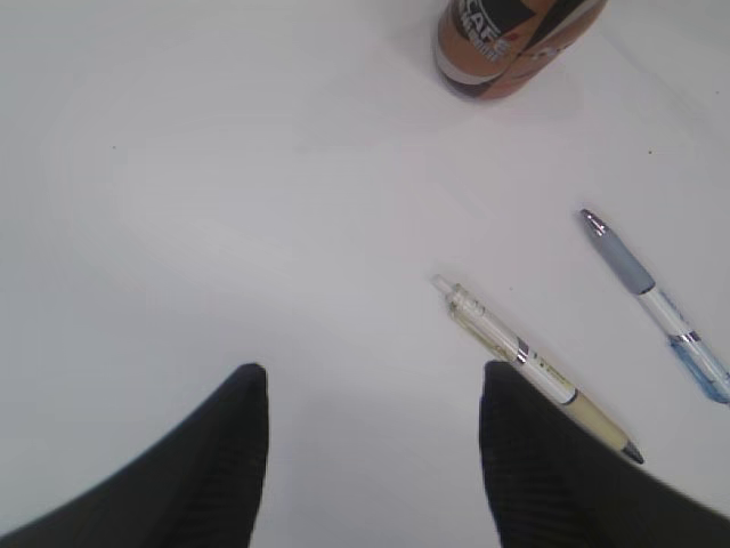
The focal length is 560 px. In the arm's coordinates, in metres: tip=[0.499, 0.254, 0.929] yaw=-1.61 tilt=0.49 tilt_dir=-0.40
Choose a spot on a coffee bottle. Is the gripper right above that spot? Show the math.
Coffee bottle: pixel (495, 42)
Spot straight below the gripper: (310, 344)
Error right in the image ≈ 0.075 m
Error up in the image ≈ 0.136 m
Image right, in the arm's axes = (cos(yaw), sin(yaw)) = (cos(-1.61), sin(-1.61)) = (-0.039, -0.999)
Image up, in the arm's axes = (-sin(yaw), cos(yaw)) = (0.999, -0.039)
Move = error right * image right + error up * image up = 0.075 * (-0.039, -0.999) + 0.136 * (0.999, -0.039) = (0.133, -0.080) m
New position = tip + move = (0.499, 0.254) + (0.133, -0.080) = (0.632, 0.174) m
Length of the move = sqrt(0.133^2 + (-0.080)^2) = 0.155 m
Lined up (within 0.02 m)? 0.155 >= 0.02, so no
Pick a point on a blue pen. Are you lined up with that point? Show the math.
Blue pen: pixel (711, 373)
Spot straight below the gripper: (310, 344)
Error right in the image ≈ 0.222 m
Error up in the image ≈ -0.016 m
Image right, in the arm's axes = (cos(yaw), sin(yaw)) = (cos(-1.61), sin(-1.61)) = (-0.039, -0.999)
Image up, in the arm's axes = (-sin(yaw), cos(yaw)) = (0.999, -0.039)
Move = error right * image right + error up * image up = 0.222 * (-0.039, -0.999) + (-0.016) * (0.999, -0.039) = (-0.025, -0.221) m
New position = tip + move = (0.499, 0.254) + (-0.025, -0.221) = (0.474, 0.033) m
Length of the move = sqrt((-0.025)^2 + (-0.221)^2) = 0.222 m
Lined up (within 0.02 m)? 0.222 >= 0.02, so no
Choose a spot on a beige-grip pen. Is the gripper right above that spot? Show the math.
Beige-grip pen: pixel (468, 311)
Spot straight below the gripper: (310, 344)
Error right in the image ≈ 0.080 m
Error up in the image ≈ 0.017 m
Image right, in the arm's axes = (cos(yaw), sin(yaw)) = (cos(-1.61), sin(-1.61)) = (-0.039, -0.999)
Image up, in the arm's axes = (-sin(yaw), cos(yaw)) = (0.999, -0.039)
Move = error right * image right + error up * image up = 0.080 * (-0.039, -0.999) + 0.017 * (0.999, -0.039) = (0.014, -0.081) m
New position = tip + move = (0.499, 0.254) + (0.014, -0.081) = (0.513, 0.173) m
Length of the move = sqrt(0.014^2 + (-0.081)^2) = 0.082 m
Lined up (within 0.02 m)? 0.082 >= 0.02, so no
